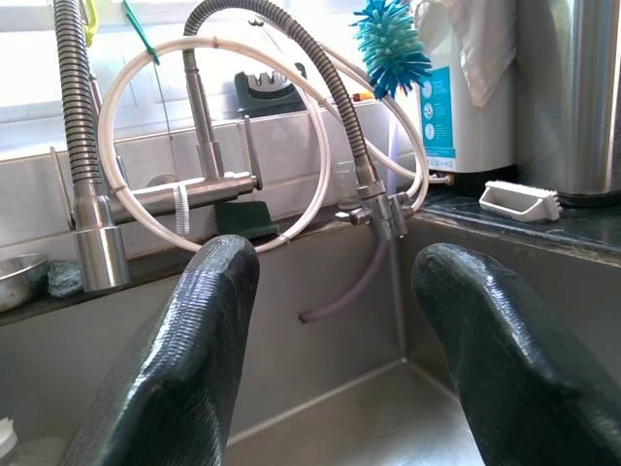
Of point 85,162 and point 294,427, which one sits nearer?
point 85,162

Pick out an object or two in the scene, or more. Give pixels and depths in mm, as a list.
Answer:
- looped white hose (136, 107): 426 mm

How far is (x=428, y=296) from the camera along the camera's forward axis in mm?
97

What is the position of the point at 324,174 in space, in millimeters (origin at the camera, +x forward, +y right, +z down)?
(477, 17, -64)

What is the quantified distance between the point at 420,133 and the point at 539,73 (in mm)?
153

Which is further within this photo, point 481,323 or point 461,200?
point 461,200

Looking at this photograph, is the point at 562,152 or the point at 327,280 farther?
the point at 327,280

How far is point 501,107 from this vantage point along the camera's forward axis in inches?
16.30

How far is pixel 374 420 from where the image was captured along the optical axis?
0.45m

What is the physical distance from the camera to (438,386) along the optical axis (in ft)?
1.58

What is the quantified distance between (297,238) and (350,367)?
197 millimetres

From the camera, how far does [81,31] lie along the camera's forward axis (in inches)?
9.20

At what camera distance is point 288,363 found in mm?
463

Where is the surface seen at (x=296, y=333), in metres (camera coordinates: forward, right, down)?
(0.460, -0.017, 0.126)

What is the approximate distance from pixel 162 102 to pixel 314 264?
0.25 metres

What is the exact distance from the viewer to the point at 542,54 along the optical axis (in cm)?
36.6

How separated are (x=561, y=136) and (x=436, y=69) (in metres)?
0.16

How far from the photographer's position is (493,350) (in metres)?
0.07
